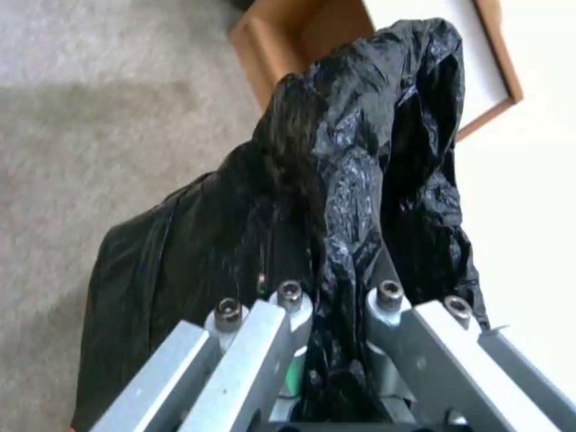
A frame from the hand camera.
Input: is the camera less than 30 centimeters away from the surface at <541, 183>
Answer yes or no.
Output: no
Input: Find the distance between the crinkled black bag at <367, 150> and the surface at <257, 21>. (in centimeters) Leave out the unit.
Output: 63.6
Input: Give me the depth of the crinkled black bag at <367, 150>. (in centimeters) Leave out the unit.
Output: 11.9
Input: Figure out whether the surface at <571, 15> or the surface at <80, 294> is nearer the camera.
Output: surface at <80, 294>
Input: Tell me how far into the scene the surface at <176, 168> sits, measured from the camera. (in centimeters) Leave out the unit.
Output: 44.5
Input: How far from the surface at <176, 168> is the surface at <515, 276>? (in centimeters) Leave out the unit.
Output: 91.2
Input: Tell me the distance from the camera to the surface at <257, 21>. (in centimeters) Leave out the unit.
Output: 67.4
